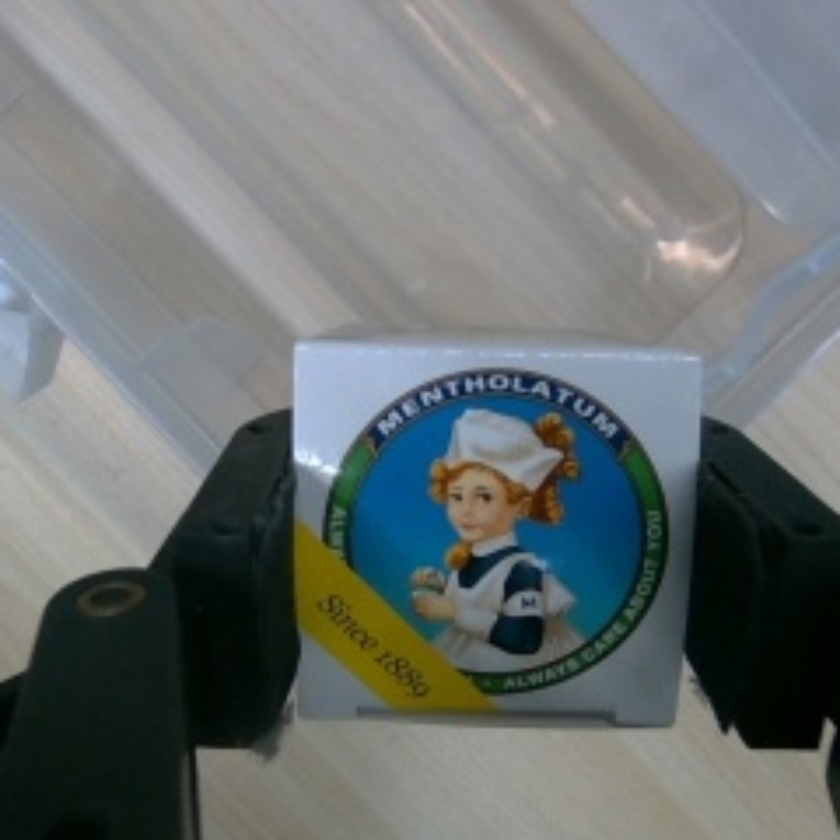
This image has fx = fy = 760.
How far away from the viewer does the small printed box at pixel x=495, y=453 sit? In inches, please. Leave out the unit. 3.3
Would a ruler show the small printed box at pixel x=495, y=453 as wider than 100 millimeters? No.
